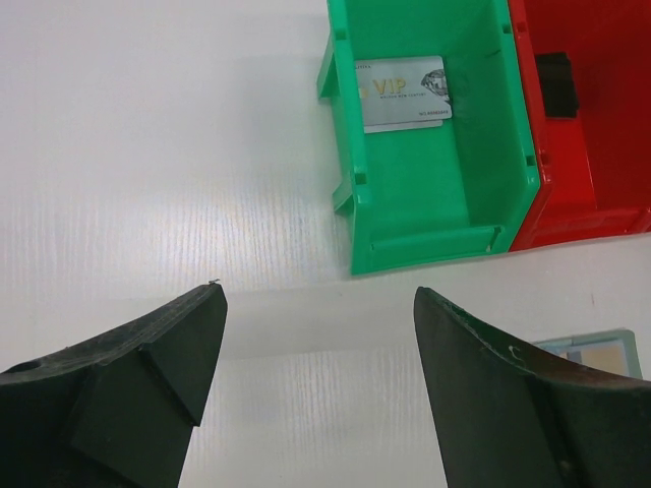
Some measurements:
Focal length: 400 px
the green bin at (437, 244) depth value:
27.5 cm
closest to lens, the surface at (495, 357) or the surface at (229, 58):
The surface at (495, 357)
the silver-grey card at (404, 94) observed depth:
31.9 cm
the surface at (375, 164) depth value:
31.5 cm
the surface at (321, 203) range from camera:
30.7 cm
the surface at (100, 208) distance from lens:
28.3 cm
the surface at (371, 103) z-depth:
31.5 cm
